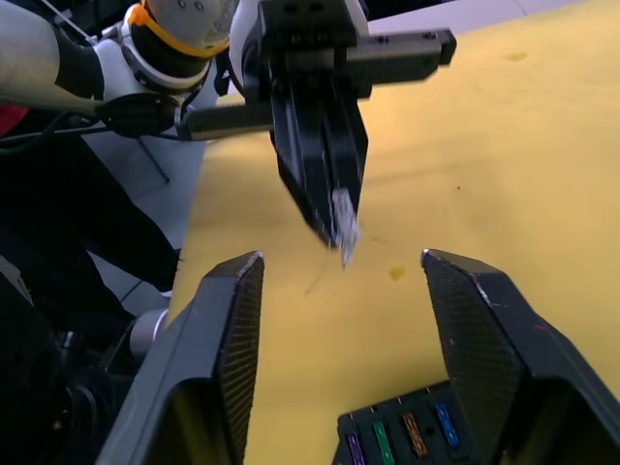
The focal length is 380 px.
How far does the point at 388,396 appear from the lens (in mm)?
222

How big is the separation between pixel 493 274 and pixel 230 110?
0.125 m

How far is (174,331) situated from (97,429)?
359 millimetres

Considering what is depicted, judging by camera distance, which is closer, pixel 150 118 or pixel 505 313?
pixel 505 313

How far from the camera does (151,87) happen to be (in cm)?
29.0

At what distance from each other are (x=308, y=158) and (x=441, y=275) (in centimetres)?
6.2

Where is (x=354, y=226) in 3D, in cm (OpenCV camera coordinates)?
(1.4, -0.1, 11.7)

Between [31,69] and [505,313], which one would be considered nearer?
[505,313]

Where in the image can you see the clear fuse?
[345,225]

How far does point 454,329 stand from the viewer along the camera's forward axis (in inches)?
3.27

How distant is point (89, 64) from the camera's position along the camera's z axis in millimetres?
280

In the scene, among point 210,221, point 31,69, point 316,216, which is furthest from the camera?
point 210,221

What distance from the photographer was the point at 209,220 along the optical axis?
1.149ft

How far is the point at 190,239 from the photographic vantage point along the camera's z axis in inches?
13.41

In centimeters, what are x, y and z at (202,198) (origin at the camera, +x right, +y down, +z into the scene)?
(-10.5, -2.9, 37.1)

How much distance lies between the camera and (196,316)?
0.068 metres

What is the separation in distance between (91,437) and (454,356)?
1.206 ft

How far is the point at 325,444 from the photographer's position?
214 mm
